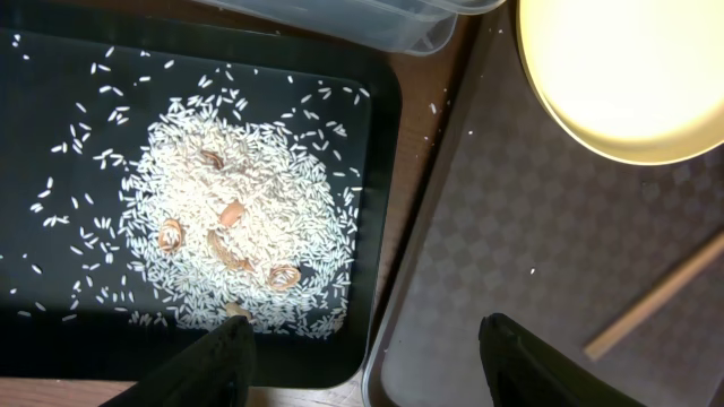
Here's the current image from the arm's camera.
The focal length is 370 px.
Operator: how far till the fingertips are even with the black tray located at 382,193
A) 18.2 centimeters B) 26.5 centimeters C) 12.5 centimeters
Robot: C
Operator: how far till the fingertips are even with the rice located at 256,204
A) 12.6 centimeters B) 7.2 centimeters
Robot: A
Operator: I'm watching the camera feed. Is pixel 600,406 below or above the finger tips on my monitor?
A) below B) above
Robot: A
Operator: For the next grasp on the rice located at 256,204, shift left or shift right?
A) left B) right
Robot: A
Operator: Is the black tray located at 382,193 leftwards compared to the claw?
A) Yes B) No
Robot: B
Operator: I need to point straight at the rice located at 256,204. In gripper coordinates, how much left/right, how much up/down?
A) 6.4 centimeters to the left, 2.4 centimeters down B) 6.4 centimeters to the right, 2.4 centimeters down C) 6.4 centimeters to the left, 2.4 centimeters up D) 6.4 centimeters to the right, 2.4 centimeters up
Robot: A
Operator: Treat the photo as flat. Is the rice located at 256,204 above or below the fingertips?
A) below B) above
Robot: B
